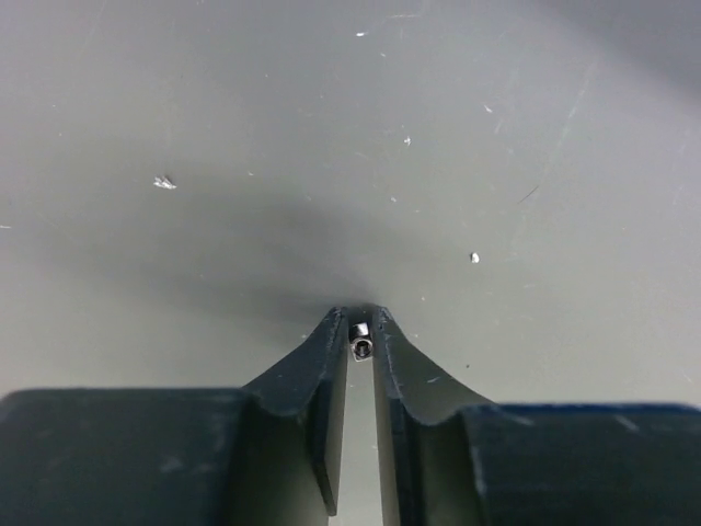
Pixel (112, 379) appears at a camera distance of 0.158 meters.
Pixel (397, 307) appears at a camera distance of 0.150 meters.
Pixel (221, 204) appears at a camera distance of 0.142 meters.
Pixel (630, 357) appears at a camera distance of 0.155 meters.
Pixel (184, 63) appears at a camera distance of 0.130 meters.
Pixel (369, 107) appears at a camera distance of 0.134 meters.
